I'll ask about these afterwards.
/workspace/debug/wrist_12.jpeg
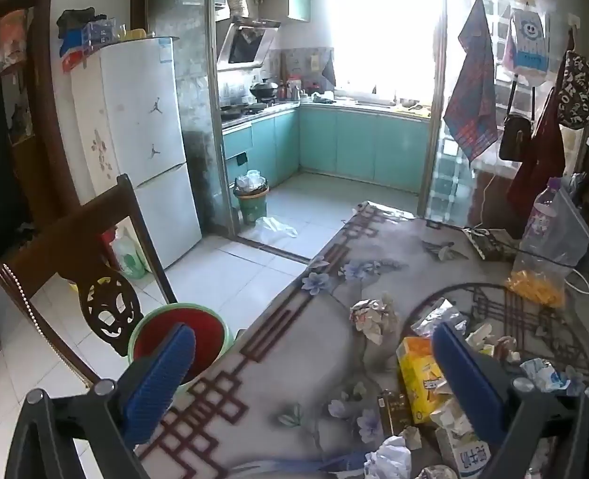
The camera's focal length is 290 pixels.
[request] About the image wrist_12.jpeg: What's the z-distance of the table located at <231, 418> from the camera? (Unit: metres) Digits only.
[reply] 0.35
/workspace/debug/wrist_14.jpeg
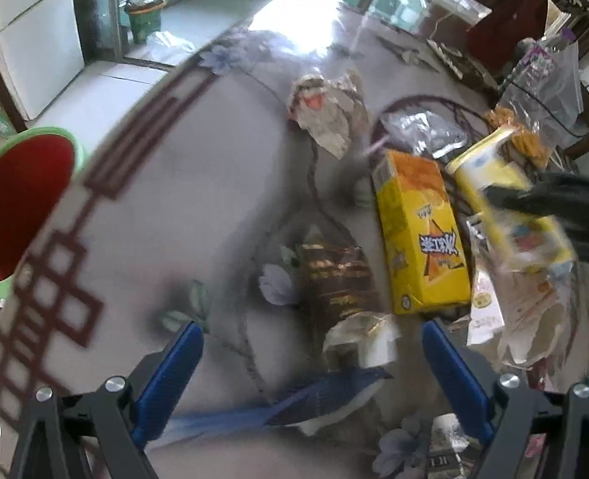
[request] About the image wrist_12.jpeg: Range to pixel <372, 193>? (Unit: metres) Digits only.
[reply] 2.64
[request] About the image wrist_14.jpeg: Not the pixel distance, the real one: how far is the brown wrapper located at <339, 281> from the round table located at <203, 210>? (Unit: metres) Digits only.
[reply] 0.11
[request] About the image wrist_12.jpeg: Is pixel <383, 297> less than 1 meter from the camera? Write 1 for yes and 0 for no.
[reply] 1
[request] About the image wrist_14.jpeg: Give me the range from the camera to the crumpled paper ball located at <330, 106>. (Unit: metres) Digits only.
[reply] 0.22
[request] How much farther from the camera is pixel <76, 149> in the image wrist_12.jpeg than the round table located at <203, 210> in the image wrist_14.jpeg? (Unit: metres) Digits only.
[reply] 1.25
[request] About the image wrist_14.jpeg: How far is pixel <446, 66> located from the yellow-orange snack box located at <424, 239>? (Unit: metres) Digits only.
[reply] 0.47
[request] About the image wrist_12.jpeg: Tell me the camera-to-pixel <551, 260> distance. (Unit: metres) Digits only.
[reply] 0.43
